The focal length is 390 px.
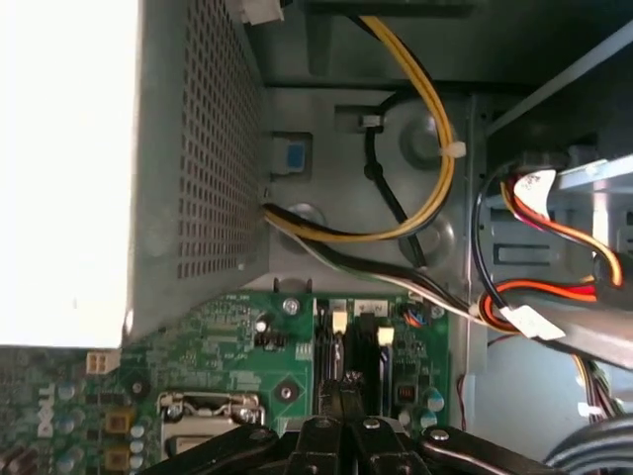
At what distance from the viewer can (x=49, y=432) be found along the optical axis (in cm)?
19.7

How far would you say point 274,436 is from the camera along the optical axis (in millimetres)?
105

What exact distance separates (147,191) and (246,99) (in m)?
0.091

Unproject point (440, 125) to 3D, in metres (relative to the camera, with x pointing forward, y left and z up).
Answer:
(0.130, -0.042, 0.039)

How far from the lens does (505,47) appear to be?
15.4 centimetres

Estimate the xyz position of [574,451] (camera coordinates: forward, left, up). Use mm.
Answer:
(145, -97, -78)

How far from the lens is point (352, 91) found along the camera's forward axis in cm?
20.9

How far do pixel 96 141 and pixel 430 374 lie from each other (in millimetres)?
185

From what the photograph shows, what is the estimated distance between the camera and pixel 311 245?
187mm

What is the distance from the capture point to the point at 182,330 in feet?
0.649

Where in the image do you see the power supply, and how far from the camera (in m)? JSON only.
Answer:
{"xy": [197, 149], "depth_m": 0.085}

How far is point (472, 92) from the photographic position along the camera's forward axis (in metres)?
0.203

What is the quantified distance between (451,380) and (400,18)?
0.562 ft

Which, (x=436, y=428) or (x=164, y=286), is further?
(x=436, y=428)

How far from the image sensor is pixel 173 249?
0.237ft

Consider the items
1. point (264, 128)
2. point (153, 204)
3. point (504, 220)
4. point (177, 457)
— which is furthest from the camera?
point (504, 220)

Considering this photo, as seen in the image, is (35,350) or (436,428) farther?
(35,350)

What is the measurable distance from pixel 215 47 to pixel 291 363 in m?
0.149
